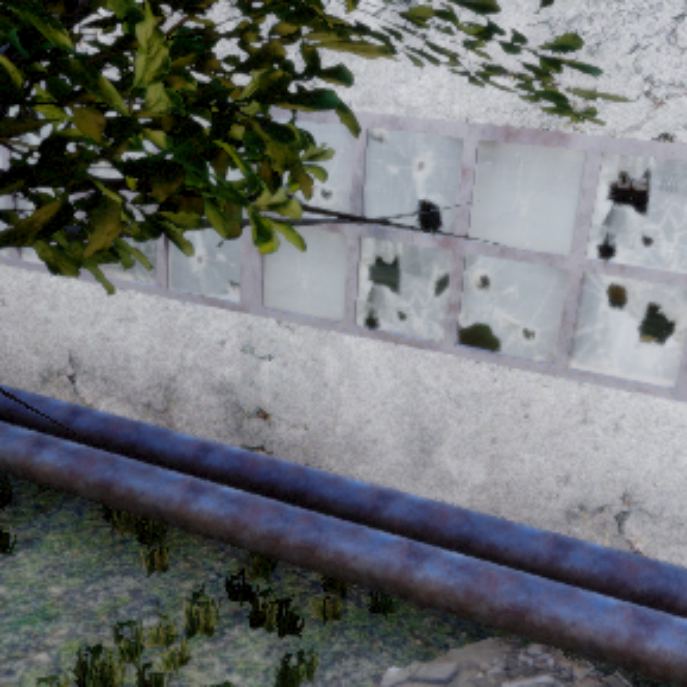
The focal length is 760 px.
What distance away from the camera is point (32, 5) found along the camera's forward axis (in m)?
2.61

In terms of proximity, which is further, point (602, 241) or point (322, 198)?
point (322, 198)

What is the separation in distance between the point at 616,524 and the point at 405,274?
16.4ft

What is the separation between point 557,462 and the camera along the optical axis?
833 cm

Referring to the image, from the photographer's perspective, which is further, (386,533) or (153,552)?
(153,552)

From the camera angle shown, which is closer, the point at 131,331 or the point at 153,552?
the point at 153,552

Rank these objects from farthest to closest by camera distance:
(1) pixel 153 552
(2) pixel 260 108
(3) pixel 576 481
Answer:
1. (1) pixel 153 552
2. (3) pixel 576 481
3. (2) pixel 260 108

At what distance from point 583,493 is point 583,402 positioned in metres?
1.07

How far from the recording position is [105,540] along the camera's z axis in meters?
9.61

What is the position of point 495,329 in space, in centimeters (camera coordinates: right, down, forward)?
(197, -15, 959)

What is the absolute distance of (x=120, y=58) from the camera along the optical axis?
11.8 feet

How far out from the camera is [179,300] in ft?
34.4

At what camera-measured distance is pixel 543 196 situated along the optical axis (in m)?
17.6

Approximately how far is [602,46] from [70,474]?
7.18m

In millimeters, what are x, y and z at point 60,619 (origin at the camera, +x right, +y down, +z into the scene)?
(-2882, 2890, 8029)

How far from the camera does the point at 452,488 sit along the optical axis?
904cm

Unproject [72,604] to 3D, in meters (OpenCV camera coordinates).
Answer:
(-2.84, 2.83, 8.28)

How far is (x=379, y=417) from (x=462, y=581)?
115 inches

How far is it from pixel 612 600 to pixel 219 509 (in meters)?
4.06

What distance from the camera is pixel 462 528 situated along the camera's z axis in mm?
7777

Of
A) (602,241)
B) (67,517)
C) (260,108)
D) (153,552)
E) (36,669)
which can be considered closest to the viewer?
(260,108)

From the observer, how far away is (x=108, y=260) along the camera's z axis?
3.94 metres

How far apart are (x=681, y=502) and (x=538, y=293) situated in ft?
13.2
